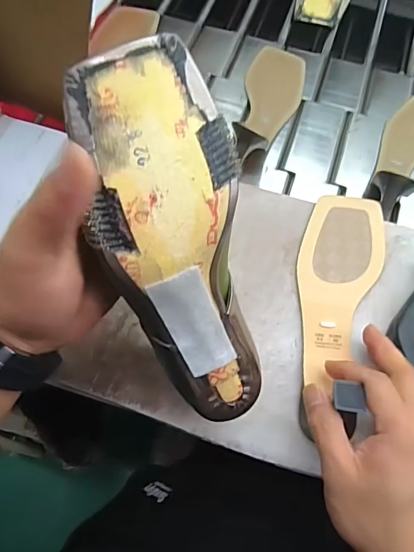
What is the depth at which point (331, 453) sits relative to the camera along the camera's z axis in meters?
0.305

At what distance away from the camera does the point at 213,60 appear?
0.624 meters

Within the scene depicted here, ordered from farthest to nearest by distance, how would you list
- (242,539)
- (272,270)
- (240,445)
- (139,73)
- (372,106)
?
(372,106), (242,539), (272,270), (240,445), (139,73)

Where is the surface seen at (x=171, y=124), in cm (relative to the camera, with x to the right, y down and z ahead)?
(-1.8, -7.7, 22.8)

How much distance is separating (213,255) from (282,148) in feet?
1.165

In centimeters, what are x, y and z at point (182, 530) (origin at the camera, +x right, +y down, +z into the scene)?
(-2.6, 27.4, 48.4)

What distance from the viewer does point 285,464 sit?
35.6 cm

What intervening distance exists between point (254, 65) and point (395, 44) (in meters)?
0.461

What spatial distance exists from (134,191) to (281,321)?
223 millimetres

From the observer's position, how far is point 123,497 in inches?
19.66

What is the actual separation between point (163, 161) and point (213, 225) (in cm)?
4.3

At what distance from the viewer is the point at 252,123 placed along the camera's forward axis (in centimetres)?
56.4

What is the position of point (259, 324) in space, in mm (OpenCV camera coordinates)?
(48, 43, 403)

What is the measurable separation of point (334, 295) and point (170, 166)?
240mm

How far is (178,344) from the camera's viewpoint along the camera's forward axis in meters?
0.274

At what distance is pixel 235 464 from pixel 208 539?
7.9cm

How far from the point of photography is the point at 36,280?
0.701 feet

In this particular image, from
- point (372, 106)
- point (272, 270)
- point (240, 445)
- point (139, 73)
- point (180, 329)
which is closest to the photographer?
point (139, 73)

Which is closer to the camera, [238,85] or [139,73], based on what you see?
[139,73]

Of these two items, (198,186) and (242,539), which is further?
(242,539)

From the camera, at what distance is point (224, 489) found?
1.633 feet

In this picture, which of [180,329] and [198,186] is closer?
[198,186]

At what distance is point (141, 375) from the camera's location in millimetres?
375
